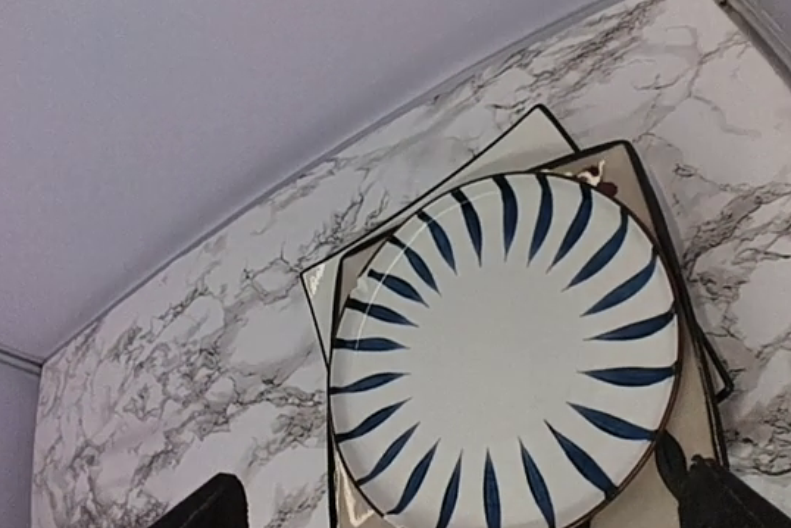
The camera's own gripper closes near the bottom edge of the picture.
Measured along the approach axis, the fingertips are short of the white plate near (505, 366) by 14 cm.
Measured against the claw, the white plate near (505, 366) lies right.
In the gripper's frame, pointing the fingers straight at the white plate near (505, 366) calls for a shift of 3 cm to the right and 8 cm down.
